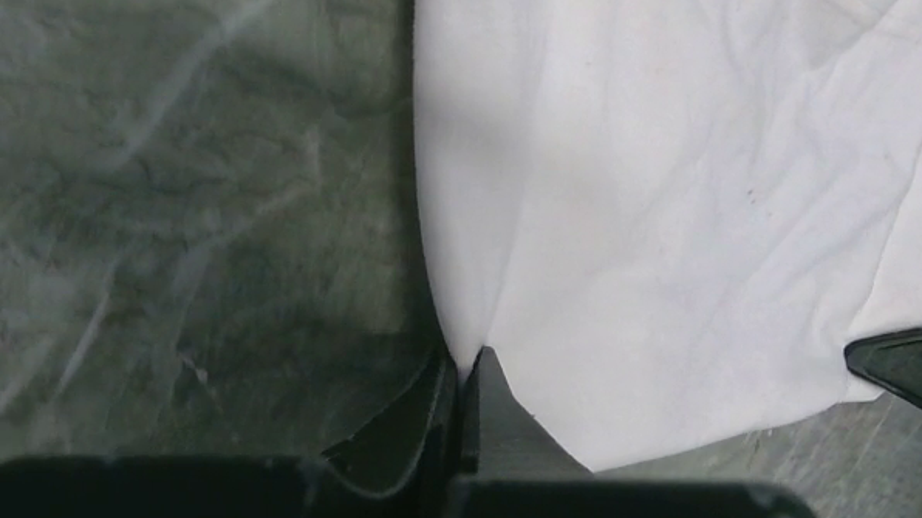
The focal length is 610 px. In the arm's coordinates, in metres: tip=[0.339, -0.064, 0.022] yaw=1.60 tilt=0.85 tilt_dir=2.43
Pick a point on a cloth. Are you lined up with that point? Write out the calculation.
Cloth: at (703, 127)
Where the gripper would land if lowered vertically: (450, 346)
Offset right in the picture ≈ 0.091 m
Offset up in the picture ≈ 0.053 m
Picture right, in the arm's axes = (cos(yaw), sin(yaw)) = (cos(1.60), sin(1.60)) = (-0.029, 1.000)
Picture up, in the arm's axes = (-sin(yaw), cos(yaw)) = (-1.000, -0.029)
Move = offset right × picture right + offset up × picture up = 0.091 × (-0.029, 1.000) + 0.053 × (-1.000, -0.029) = (-0.056, 0.089) m
New position = tip + move = (0.339, -0.064) + (-0.056, 0.089) = (0.283, 0.025) m
Length of the move = √((-0.056)² + 0.089²) = 0.105 m
Lined up (within 0.02 m)? 0.105 ≥ 0.02, so no
